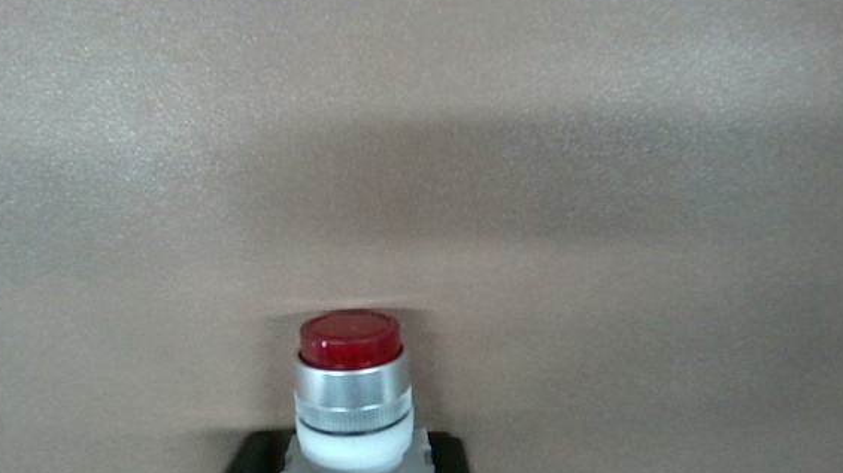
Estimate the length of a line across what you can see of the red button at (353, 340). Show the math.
True size ≈ 2.3 cm
Edge pixels: (300, 340), (400, 340)
Apparent size = 400 - 300 = 100 px
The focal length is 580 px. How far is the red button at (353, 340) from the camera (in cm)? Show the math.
Distance = focal length * true size / apparent size = 580 * 2.3 / 100 = 13.3 cm
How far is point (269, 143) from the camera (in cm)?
14.0
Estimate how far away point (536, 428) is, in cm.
15.8
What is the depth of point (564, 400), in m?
0.16
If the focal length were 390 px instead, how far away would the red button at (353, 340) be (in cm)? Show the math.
Distance = focal length * true size / apparent size = 390 * 2.3 / 100 = 9.0 cm
